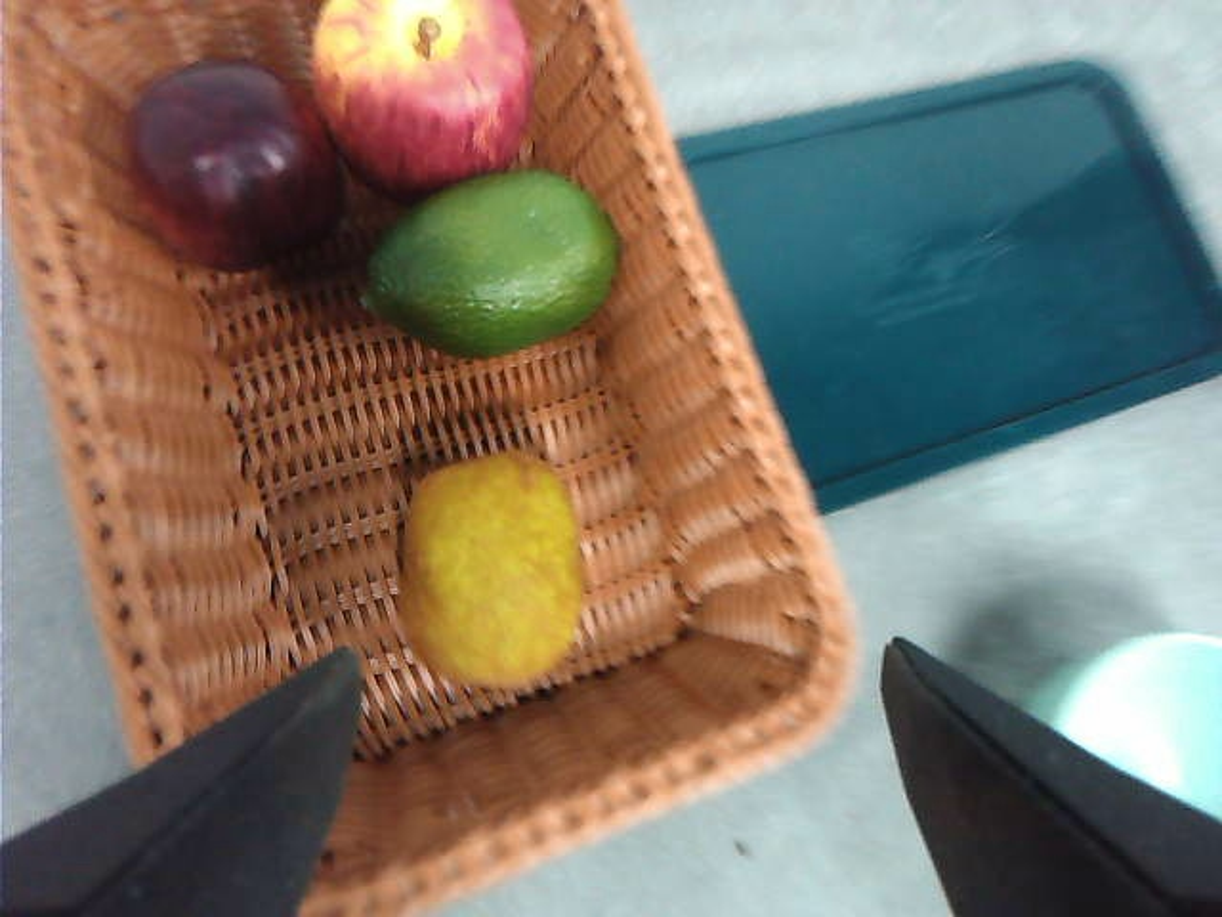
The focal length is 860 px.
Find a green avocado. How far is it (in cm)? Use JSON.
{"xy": [497, 262], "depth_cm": 26.7}
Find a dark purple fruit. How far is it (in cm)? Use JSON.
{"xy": [228, 161], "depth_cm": 25.0}
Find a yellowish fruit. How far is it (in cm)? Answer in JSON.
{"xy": [493, 572], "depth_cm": 24.8}
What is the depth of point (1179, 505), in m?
0.369
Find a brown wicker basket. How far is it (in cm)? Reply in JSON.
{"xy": [736, 478], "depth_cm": 27.7}
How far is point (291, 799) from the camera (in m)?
0.101
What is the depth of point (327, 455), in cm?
29.1
